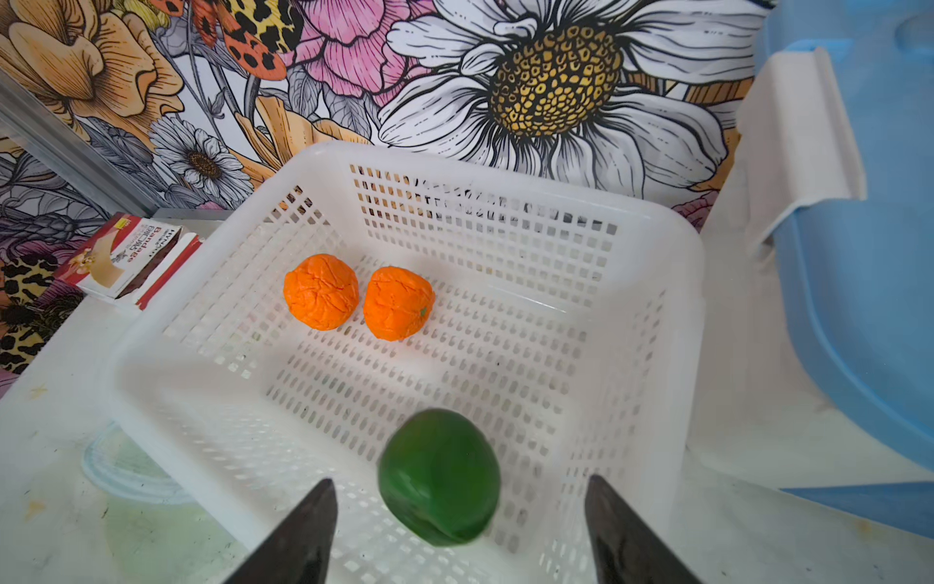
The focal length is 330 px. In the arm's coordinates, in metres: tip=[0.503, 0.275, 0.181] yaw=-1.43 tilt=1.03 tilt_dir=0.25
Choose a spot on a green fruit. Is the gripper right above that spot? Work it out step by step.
Green fruit: pixel (439, 467)
Where the gripper would land: (494, 506)
Gap right in the picture ~ -0.028 m
Gap up in the picture ~ 0.016 m
Picture right, in the arm's axes = (cos(yaw), sin(yaw)) = (cos(-1.43), sin(-1.43)) = (0.140, -0.990)
Picture up, in the arm's axes = (-sin(yaw), cos(yaw)) = (0.990, 0.140)
Move = gap right * picture right + gap up * picture up = -0.028 * (0.140, -0.990) + 0.016 * (0.990, 0.140) = (0.012, 0.030) m
Goal = tip + move = (0.503, 0.275) + (0.012, 0.030) = (0.515, 0.305) m
Distance to move = sqrt(0.012**2 + 0.030**2) = 0.032 m
Lined up (within 0.02 m)? 0.032 >= 0.02, so no
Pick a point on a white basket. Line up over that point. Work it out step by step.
White basket: pixel (556, 345)
Where the gripper would land: (494, 506)
Gap right in the picture ~ 0.055 m
Gap up in the picture ~ 0.118 m
Picture right, in the arm's axes = (cos(yaw), sin(yaw)) = (cos(-1.43), sin(-1.43)) = (0.140, -0.990)
Picture up, in the arm's axes = (-sin(yaw), cos(yaw)) = (0.990, 0.140)
Move = gap right * picture right + gap up * picture up = 0.055 * (0.140, -0.990) + 0.118 * (0.990, 0.140) = (0.125, -0.038) m
Goal = tip + move = (0.503, 0.275) + (0.125, -0.038) = (0.628, 0.237) m
Distance to move = sqrt(0.125**2 + (-0.038)**2) = 0.131 m
Already lined up (within 0.02 m)? 0.131 >= 0.02, so no
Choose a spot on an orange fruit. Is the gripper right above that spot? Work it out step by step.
Orange fruit: pixel (322, 288)
Where the gripper would land: (494, 506)
Gap right in the picture ~ -0.148 m
Gap up in the picture ~ 0.157 m
Picture right, in the arm's axes = (cos(yaw), sin(yaw)) = (cos(-1.43), sin(-1.43)) = (0.140, -0.990)
Picture up, in the arm's axes = (-sin(yaw), cos(yaw)) = (0.990, 0.140)
Move = gap right * picture right + gap up * picture up = -0.148 * (0.140, -0.990) + 0.157 * (0.990, 0.140) = (0.135, 0.168) m
Goal = tip + move = (0.503, 0.275) + (0.135, 0.168) = (0.638, 0.443) m
Distance to move = sqrt(0.135**2 + 0.168**2) = 0.216 m
Lined up (within 0.02 m)? 0.216 >= 0.02, so no
